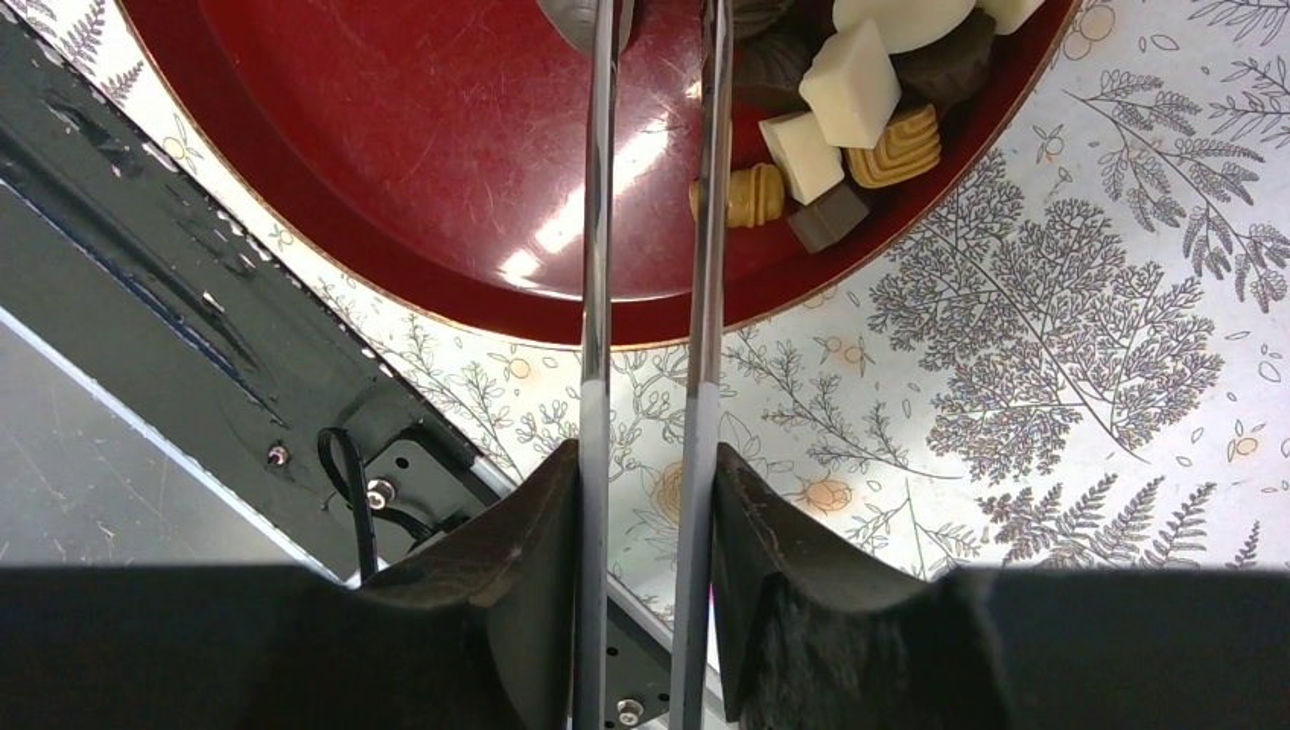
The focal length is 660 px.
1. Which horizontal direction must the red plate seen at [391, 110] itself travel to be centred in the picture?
right
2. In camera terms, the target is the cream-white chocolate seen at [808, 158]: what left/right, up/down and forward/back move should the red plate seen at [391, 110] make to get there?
14.3 cm right; 2.9 cm down; 3.3 cm back
